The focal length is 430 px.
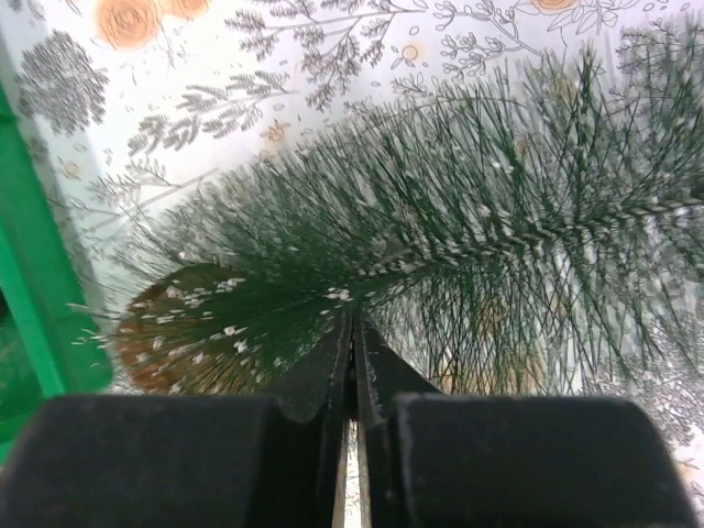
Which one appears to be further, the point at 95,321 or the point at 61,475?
the point at 95,321

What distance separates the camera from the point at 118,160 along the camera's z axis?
269 mm

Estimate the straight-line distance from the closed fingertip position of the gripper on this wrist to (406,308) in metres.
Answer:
0.120

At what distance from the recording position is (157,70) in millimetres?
266

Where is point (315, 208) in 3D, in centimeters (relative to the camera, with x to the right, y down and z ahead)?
(-2.5, -3.7, 26.6)

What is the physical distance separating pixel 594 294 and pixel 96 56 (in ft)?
1.125

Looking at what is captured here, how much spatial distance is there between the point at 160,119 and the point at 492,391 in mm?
267

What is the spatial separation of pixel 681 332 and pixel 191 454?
12.41 inches

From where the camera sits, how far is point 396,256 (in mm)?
265

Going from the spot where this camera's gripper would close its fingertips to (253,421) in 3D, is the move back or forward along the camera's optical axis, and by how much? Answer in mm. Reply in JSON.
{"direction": "back", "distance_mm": 110}

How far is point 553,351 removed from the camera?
0.264m

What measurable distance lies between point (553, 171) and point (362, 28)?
0.146 m

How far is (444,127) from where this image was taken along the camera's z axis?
264 millimetres

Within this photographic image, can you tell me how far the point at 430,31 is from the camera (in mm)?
261

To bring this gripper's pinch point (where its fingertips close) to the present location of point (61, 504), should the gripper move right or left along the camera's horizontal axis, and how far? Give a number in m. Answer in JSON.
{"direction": "left", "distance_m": 0.019}

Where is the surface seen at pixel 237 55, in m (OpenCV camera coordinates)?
(-0.074, -0.132, 0.265)

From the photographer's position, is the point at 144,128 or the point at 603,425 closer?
the point at 603,425

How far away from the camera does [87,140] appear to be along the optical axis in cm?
26.9

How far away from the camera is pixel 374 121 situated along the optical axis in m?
0.264

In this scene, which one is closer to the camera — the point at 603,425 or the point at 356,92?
the point at 603,425

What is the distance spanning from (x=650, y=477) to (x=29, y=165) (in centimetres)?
33.6

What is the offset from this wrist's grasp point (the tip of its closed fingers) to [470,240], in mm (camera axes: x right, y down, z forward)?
(71, -37, 112)

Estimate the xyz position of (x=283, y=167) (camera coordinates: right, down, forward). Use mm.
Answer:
(-45, -62, 266)

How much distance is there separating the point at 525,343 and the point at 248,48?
24.9cm

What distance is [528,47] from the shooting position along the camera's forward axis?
259mm
